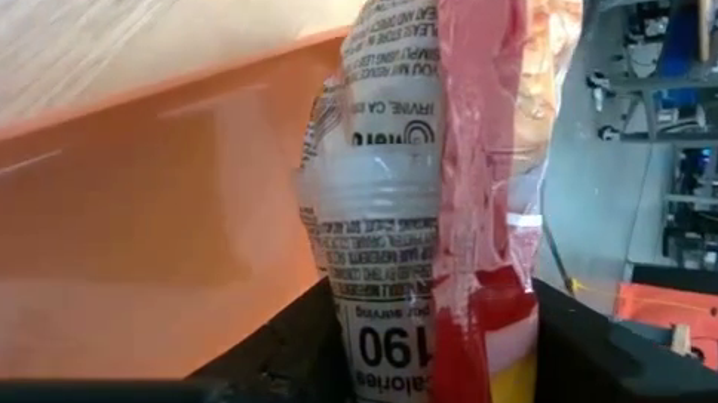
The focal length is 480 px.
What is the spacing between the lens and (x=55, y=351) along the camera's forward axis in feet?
0.480

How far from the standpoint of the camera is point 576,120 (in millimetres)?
2943

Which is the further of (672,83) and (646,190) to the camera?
(646,190)

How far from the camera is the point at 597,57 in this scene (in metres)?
3.123

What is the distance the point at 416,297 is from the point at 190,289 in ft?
0.428

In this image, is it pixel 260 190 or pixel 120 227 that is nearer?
pixel 120 227

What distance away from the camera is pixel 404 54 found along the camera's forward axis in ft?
0.238

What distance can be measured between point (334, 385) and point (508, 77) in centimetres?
5.4

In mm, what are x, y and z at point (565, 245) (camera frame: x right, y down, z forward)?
(1323, 280, 3026)

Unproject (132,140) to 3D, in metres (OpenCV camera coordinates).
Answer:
(-0.074, -0.020, 0.160)

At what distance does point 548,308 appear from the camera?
79 mm

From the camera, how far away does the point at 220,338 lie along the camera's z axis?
18.9cm

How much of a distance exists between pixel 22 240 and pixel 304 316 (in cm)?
10.7

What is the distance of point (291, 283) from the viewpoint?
21.5 centimetres

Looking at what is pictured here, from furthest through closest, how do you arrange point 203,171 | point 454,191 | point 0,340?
point 203,171
point 0,340
point 454,191

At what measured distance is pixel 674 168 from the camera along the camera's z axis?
4.369 metres

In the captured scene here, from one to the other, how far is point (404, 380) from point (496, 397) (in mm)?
14

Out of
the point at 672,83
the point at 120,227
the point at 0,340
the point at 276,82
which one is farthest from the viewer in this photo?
the point at 672,83

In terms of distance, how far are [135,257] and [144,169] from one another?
0.097 ft

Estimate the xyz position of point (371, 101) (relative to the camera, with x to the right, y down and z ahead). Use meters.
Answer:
(0.002, -0.015, 0.073)

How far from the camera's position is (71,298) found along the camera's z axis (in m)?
0.149

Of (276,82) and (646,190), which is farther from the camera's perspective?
(646,190)

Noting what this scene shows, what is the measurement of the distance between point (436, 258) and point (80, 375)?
0.142m
